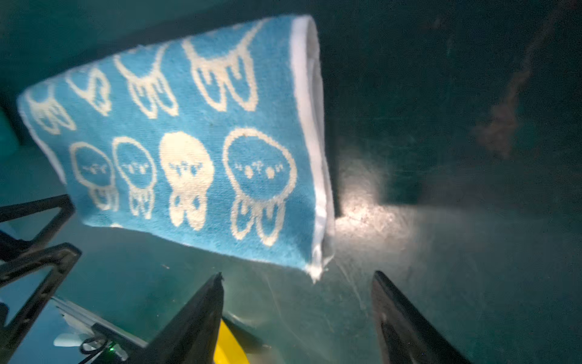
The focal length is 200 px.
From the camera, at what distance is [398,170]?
10.8 cm

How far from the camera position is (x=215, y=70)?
97mm

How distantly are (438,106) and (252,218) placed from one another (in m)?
0.11

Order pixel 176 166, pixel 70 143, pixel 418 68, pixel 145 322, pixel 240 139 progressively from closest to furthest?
1. pixel 418 68
2. pixel 240 139
3. pixel 176 166
4. pixel 70 143
5. pixel 145 322

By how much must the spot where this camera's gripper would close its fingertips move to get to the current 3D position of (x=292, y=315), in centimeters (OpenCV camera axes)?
(0.2, 7.0, 8.8)

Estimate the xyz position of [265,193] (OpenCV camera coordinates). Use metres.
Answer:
(-0.015, 0.011, 0.116)

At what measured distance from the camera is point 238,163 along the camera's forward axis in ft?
0.39

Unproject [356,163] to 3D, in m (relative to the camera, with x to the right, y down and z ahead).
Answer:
(0.037, -0.005, 0.114)

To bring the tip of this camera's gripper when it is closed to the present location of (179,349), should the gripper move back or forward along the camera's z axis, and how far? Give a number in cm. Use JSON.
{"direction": "back", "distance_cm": 3.2}

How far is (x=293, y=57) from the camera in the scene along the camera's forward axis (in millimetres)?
83

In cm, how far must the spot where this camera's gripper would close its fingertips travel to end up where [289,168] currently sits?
5.4

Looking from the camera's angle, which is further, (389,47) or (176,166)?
(176,166)

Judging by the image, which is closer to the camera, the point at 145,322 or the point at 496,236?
the point at 496,236

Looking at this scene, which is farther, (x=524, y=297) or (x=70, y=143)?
(x=70, y=143)

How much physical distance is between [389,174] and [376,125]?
1.03 inches

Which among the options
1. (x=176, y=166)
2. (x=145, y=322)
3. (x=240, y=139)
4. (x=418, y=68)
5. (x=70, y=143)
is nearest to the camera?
(x=418, y=68)

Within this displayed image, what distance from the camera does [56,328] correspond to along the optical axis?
0.56 meters

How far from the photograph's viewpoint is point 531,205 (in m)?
0.09

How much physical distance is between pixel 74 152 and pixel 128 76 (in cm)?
11.3

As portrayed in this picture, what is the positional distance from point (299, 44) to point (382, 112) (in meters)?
0.05

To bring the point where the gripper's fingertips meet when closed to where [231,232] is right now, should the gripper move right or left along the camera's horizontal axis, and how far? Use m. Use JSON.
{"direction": "left", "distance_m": 0.036}

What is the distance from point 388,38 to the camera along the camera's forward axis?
0.09 m

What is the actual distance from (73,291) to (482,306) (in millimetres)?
680

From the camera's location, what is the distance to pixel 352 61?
0.10 metres

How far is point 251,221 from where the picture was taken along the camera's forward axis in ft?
0.40

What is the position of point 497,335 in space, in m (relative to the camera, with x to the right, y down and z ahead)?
(0.120, 0.089, 0.118)

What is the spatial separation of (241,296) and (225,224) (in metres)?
0.11
